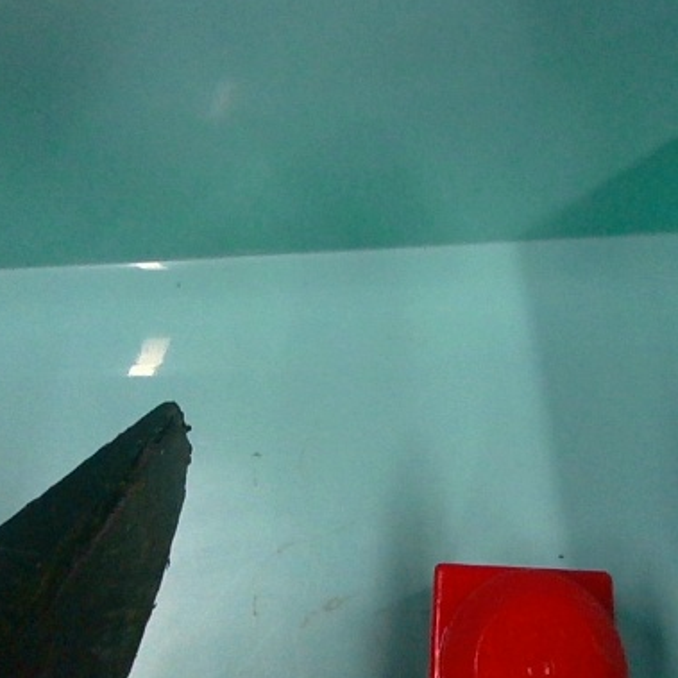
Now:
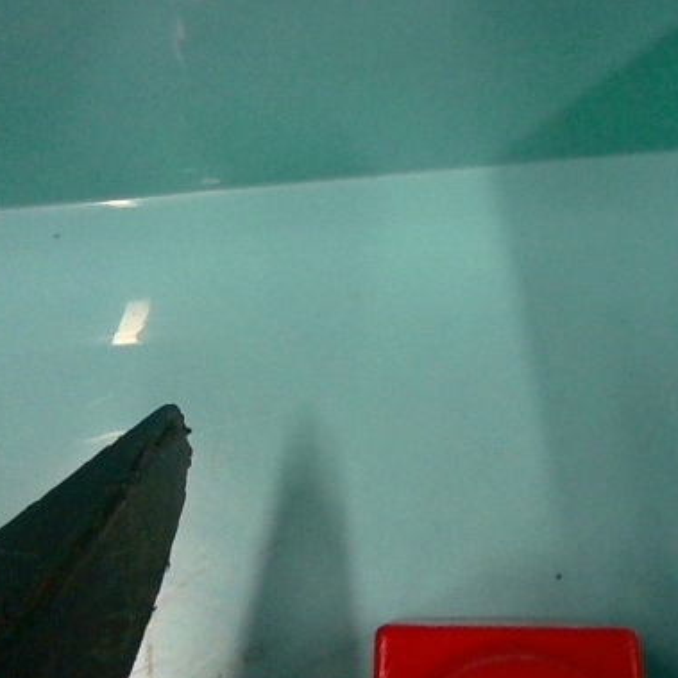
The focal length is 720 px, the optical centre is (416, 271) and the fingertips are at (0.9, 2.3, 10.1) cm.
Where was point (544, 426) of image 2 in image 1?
[551, 443]
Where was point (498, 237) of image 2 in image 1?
[520, 297]
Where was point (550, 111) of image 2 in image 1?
[571, 199]
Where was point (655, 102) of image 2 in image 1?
[654, 194]
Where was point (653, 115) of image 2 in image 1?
[651, 204]
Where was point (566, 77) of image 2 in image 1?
[586, 175]
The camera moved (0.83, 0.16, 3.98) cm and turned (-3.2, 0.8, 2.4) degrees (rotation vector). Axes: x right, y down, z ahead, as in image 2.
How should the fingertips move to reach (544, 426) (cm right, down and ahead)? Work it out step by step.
Same point in image 1: (551, 443)
Lens distortion: small
Corrected for the turn = (551, 443) rotated by (3.2, -0.8, -2.4) degrees = (545, 395)
Disparity in y = 395 − 426 = -31 px
Pixels from centre = 395 − 271 = 124 px
Depth = (focal length × move down − pixels from centre × move ahead) ÷ disparity = (720 × 0.16 − 124 × 3.98) ÷ (-31) = (115.2 − 493.52) ÷ (-31) = -378.32 ÷ (-31) = 12.2 cm
Right of the camera = (x − centre x) × depth ÷ focal length = (544 − 416) × 12.2 ÷ 720 = 2.2 cm
Down from the camera = (y − centre y) × depth ÷ focal length = (426 − 271) × 12.2 ÷ 720 = 2.6 cm
From the fingertips = (right, down, depth) − fingertips = (2.2, 2.6, 12.2) − (0.9, 2.3, 10.1) = (1.3, 0.3, 2.1) cm
Would the fingertips close on that exact spot? no
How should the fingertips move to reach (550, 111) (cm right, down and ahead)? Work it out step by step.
Same point in image 1: (571, 199)
Lens distortion: small
Corrected for the turn = (571, 199) rotated by (3.2, -0.8, -2.4) degrees = (558, 152)
Disparity in y = 152 − 111 = 41 px
Pixels from centre = 152 − 271 = -119 px
Depth = (focal length × move down − pixels from centre × move ahead) ÷ disparity = (720 × 0.16 − (-119) × 3.98) ÷ 41 = (115.2 − (-473.62)) ÷ 41 = 588.82 ÷ 41 = 14.4 cm
Right of the camera = (x − centre x) × depth ÷ focal length = (550 − 416) × 14.4 ÷ 720 = 2.7 cm
Down from the camera = (y − centre y) × depth ÷ focal length = (111 − 271) × 14.4 ÷ 720 = -3.2 cm
From the fingertips = (right, down, depth) − fingertips = (2.7, -3.2, 14.4) − (0.9, 2.3, 10.1) = (1.8, -5.5, 4.3) cm
Would the fingertips close on that exact spot? no
